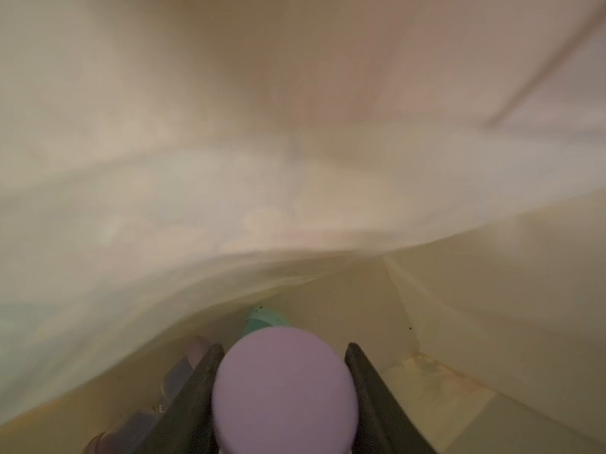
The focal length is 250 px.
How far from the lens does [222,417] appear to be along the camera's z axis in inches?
2.73

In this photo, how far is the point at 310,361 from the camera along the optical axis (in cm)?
8.3

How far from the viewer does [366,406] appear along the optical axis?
0.07 m

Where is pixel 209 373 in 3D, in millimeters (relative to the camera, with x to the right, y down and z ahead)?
(-30, 44, 81)

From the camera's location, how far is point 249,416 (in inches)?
2.80

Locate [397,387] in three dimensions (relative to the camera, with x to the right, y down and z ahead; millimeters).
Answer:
(75, 121, 213)

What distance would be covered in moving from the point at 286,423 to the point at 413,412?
6.33 inches

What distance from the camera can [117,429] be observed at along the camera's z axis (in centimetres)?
16.9

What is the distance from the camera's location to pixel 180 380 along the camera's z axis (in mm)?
181

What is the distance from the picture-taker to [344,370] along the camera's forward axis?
0.270 ft

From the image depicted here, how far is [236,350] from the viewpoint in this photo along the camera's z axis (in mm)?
83

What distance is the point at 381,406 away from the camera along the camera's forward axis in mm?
72

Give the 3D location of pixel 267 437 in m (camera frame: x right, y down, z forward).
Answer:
(-0.010, 0.052, 0.069)
